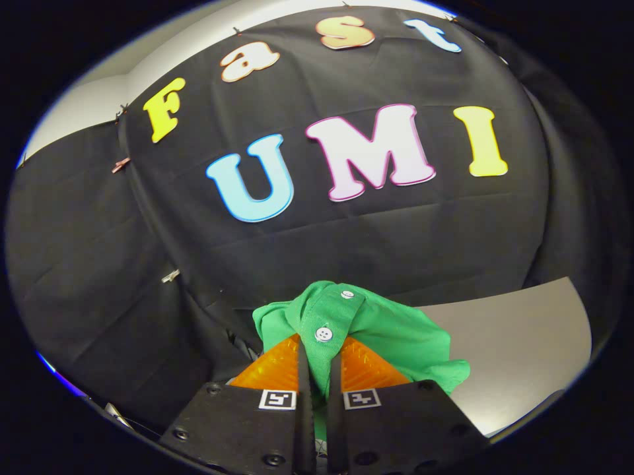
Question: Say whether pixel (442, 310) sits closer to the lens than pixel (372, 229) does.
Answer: Yes

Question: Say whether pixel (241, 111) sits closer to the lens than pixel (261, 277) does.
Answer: Yes

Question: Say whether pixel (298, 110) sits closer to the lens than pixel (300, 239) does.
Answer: Yes

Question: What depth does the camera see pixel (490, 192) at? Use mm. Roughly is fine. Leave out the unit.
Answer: 559

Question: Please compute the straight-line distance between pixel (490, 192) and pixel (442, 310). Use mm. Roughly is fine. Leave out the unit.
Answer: 571

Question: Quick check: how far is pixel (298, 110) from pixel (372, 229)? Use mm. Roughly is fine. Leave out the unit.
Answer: 521

